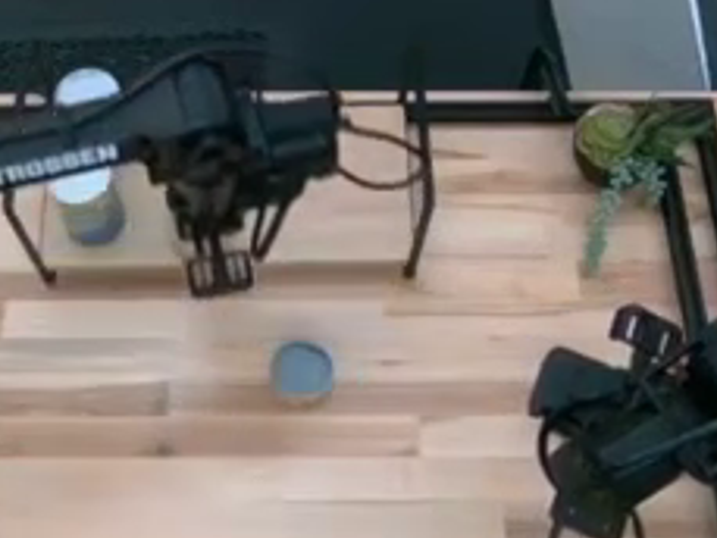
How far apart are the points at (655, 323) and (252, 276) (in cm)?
33.1
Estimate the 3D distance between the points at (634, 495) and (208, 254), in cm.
40.0
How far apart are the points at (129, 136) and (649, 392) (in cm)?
38.7
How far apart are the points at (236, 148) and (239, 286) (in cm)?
17.8
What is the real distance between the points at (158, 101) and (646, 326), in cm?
41.0
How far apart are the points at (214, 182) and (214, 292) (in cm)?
12.8
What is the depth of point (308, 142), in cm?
77.5
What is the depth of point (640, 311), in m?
0.775
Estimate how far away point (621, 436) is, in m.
0.635
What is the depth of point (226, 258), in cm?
86.3
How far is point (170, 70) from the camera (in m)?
0.715
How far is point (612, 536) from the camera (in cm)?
73.2
